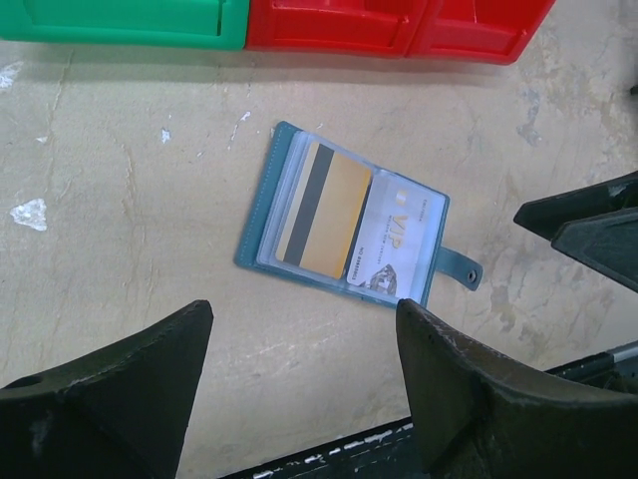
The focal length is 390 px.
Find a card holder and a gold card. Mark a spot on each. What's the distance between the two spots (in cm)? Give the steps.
Card holder: at (337, 224), depth ≈ 27.9 cm
Gold card: at (329, 199), depth ≈ 27.4 cm
Gap across the image ≈ 1.8 cm
Depth gap = 27.9 - 27.4 = 0.5 cm
Distance = sqrt(gap across the image^2 + depth gap^2) = sqrt(1.8^2 + 0.5^2) = 1.9 cm
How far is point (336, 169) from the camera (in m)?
0.276
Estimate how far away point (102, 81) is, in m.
0.224
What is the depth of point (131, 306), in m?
0.232
